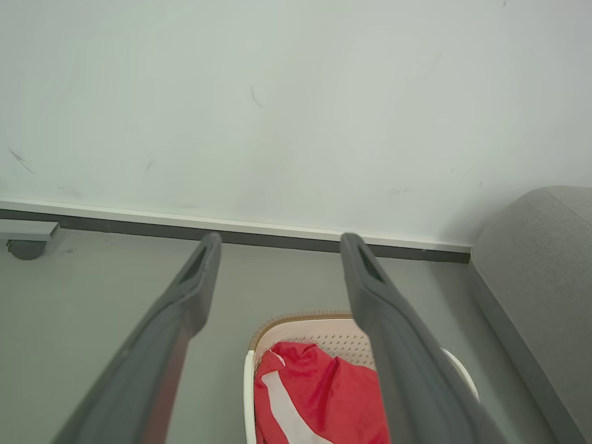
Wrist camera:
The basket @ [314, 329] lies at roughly 18.7 in from the camera.
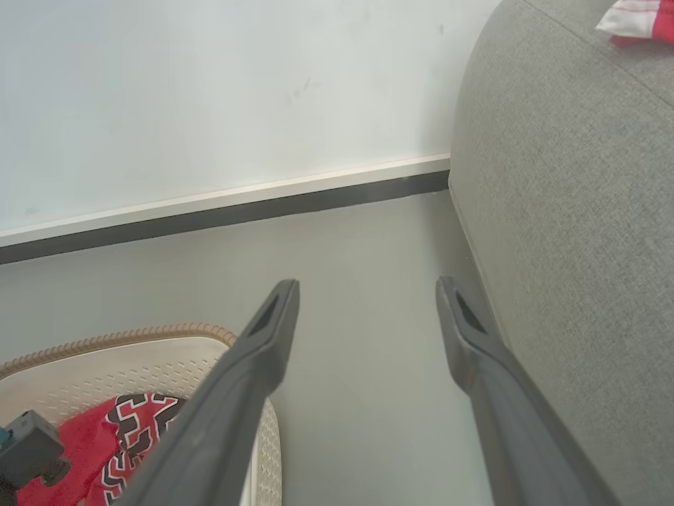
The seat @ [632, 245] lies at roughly 5.7 in from the camera.
